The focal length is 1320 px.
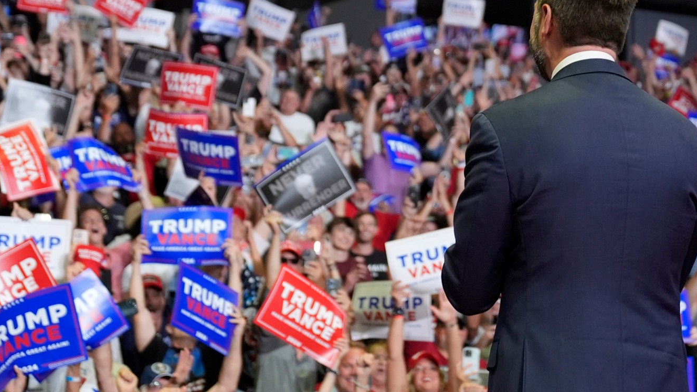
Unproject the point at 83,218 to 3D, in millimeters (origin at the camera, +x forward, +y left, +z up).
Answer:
(6315, 1246, -106)

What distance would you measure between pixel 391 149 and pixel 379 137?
325 mm

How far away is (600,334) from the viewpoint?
6.35ft

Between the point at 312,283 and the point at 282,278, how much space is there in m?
0.17

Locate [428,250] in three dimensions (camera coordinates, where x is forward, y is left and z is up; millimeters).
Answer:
(5421, -327, -222)

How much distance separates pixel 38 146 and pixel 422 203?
247cm

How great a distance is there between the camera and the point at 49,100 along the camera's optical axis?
6.75 metres

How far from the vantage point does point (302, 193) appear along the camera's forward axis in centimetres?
631

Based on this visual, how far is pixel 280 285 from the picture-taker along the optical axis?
5.23 m

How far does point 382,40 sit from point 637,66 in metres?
3.86

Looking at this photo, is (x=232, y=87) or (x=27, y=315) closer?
(x=27, y=315)

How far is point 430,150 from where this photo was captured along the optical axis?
27.6 feet

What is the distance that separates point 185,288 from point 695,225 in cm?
363

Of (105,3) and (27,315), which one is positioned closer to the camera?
(27,315)

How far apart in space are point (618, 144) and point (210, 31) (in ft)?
20.3

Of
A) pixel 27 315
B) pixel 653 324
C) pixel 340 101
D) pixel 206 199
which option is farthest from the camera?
pixel 340 101

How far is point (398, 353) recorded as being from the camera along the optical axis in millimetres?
5402

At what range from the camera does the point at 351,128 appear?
26.3 feet

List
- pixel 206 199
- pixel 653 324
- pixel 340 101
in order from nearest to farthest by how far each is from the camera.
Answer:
pixel 653 324, pixel 206 199, pixel 340 101

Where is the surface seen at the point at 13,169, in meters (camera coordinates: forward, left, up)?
(5.92, 1.48, 0.12)

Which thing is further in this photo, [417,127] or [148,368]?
[417,127]

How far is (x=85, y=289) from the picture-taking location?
518 centimetres

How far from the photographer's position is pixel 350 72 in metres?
8.92
